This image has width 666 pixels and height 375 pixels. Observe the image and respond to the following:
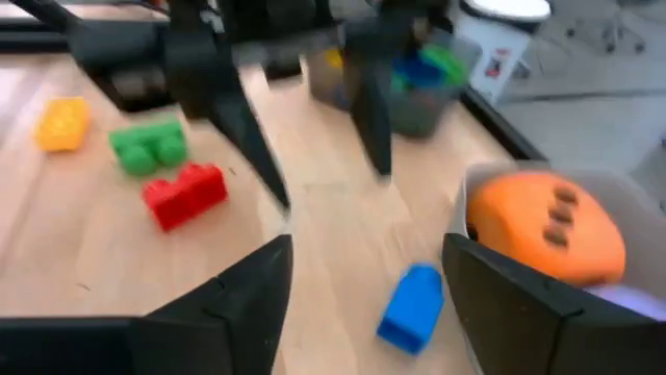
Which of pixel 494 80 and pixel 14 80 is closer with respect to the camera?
pixel 14 80

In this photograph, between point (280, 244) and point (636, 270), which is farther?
point (636, 270)

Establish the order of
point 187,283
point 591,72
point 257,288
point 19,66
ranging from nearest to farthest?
point 257,288 → point 187,283 → point 19,66 → point 591,72

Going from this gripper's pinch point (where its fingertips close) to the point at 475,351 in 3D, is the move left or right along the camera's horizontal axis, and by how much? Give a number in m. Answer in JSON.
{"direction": "right", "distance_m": 0.026}

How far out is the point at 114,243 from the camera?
268 mm

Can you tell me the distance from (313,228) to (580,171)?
226mm

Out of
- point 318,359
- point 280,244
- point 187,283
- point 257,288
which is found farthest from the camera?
point 187,283

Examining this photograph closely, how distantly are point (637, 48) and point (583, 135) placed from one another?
216.1cm

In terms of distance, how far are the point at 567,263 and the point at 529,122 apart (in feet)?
7.541

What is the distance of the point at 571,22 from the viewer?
3.659 metres

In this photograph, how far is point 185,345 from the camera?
45 mm

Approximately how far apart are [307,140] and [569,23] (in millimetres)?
4509

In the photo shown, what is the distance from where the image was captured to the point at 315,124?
0.408 meters

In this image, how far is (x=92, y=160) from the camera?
328mm

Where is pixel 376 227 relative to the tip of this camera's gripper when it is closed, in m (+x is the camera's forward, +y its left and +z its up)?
(0.197, -0.027, -0.016)

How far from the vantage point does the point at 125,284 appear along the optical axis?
0.245m

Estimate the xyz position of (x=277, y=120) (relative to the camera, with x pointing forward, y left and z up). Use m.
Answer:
(0.407, 0.069, 0.084)

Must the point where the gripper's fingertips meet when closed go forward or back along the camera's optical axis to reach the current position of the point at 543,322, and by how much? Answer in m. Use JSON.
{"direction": "back", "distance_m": 0.048}

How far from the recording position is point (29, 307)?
0.227m

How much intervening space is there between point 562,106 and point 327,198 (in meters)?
2.672

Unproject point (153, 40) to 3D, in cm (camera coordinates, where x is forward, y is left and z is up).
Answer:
(14.4, 7.8, 6.5)

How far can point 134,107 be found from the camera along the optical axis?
168 millimetres

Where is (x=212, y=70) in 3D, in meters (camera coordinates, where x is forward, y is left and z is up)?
(0.147, 0.053, 0.052)

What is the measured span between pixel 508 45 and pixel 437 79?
5.867 feet

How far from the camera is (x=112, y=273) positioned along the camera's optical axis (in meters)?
0.250

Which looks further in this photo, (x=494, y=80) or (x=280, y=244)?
(x=494, y=80)

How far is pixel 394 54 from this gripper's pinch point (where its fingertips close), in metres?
0.112
